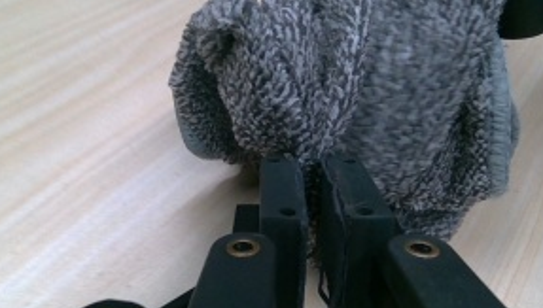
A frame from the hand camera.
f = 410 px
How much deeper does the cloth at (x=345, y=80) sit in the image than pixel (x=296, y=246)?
1.6 inches farther.
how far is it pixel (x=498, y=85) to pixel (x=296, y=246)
Roughly 3.3 inches.
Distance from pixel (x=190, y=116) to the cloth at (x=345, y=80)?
Around 1.9 inches.
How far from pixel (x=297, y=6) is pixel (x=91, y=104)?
Somewhere around 4.4 inches.
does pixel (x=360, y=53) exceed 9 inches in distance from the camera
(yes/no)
no
